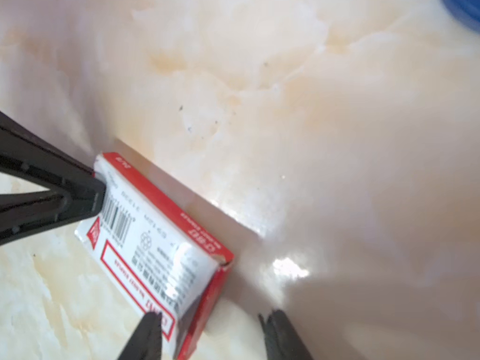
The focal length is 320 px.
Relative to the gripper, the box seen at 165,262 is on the left.
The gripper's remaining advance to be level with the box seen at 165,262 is 2.1 cm.
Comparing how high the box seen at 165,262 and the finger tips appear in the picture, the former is higher.
